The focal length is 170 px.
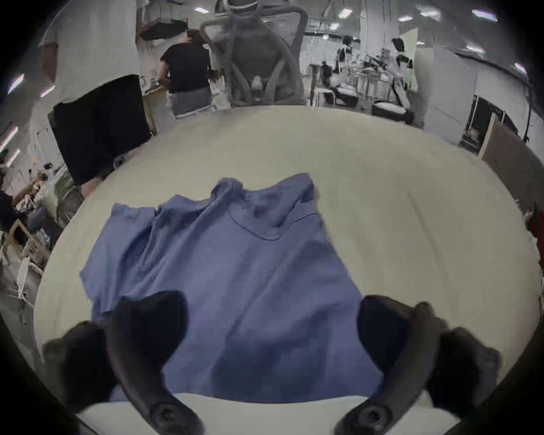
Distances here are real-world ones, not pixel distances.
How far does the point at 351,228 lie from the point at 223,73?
1.042 metres

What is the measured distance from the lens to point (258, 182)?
261 millimetres

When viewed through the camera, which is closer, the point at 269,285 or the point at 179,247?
the point at 269,285

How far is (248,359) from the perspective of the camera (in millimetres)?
92

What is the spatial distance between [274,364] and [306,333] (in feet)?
0.112

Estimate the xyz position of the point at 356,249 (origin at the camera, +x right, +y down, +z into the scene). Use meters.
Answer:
(0.097, 0.036, 0.173)

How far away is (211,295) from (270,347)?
67 millimetres

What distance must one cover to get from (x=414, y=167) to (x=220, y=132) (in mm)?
541

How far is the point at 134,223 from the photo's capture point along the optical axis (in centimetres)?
19.3

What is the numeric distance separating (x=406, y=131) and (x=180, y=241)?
82.6 centimetres

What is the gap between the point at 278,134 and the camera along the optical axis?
40.1 centimetres

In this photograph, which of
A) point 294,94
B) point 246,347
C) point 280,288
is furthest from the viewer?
point 294,94

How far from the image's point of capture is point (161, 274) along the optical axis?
142 mm

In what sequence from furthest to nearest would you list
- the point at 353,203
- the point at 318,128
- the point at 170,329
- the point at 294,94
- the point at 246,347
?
the point at 294,94
the point at 318,128
the point at 353,203
the point at 246,347
the point at 170,329

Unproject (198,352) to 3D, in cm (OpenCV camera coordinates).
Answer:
(-5.7, 10.6, 9.4)

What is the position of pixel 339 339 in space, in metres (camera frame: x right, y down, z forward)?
(0.053, 0.096, 0.102)

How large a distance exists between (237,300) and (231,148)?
0.335 metres

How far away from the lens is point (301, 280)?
0.132 metres

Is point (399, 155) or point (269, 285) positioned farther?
point (399, 155)

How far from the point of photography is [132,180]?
0.322 m

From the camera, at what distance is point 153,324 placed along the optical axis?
5.6 centimetres

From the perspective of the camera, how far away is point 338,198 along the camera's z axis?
0.230 m

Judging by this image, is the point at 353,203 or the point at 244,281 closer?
the point at 244,281
